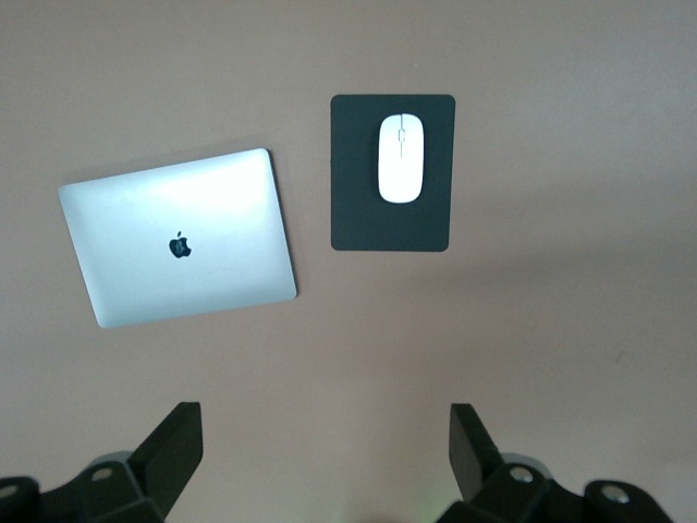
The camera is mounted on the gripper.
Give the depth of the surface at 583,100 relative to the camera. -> 21.6 in
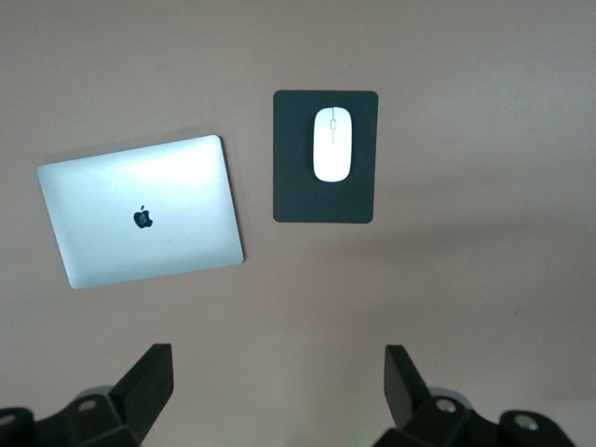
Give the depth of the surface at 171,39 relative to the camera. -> 21.7 in
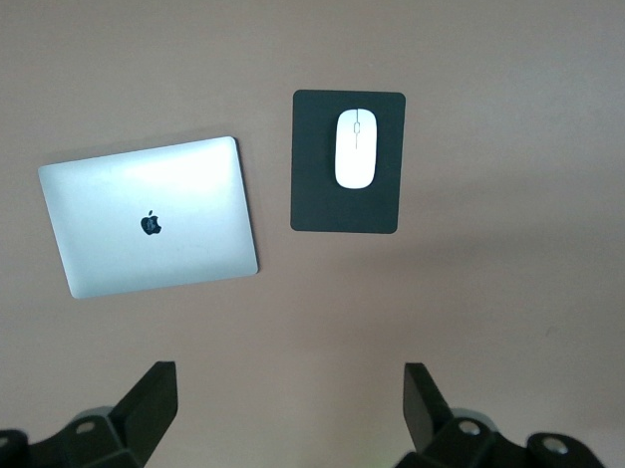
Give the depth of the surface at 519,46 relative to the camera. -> 21.7 in
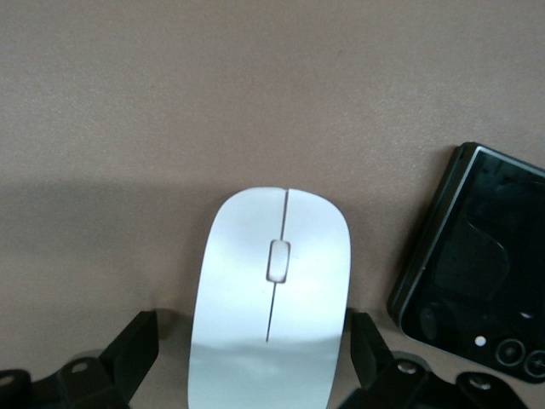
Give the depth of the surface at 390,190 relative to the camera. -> 5.5 in
